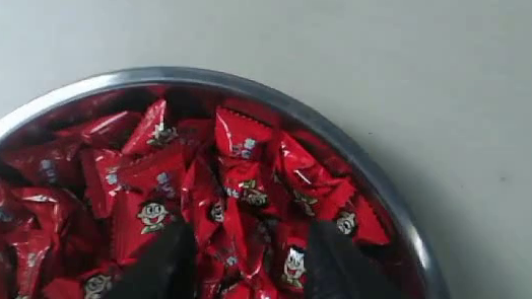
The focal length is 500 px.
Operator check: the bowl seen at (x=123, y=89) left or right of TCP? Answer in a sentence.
Horizontally, the bowl seen at (x=123, y=89) is offset from the gripper to the left.
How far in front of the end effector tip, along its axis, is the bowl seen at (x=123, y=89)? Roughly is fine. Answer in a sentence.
Depth-wise, along the approach, the bowl seen at (x=123, y=89) lies in front of the fingers by 11 cm.
